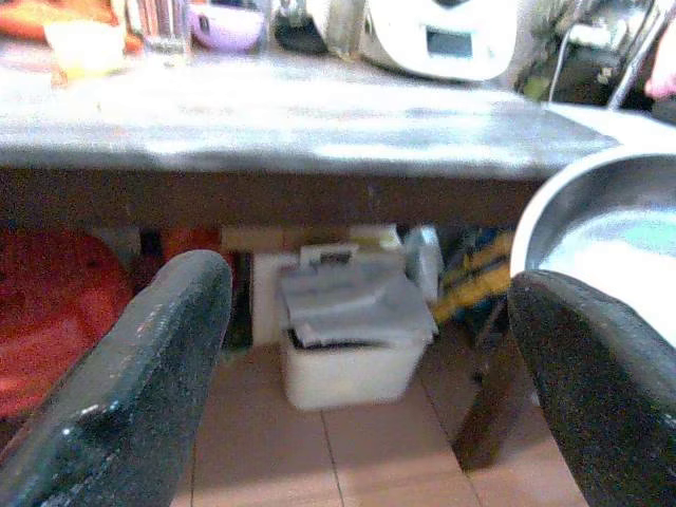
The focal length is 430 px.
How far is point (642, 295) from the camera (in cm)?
19.8
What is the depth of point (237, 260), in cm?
95.8
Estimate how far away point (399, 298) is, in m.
0.930
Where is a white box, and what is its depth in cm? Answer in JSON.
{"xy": [322, 377], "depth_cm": 89.4}
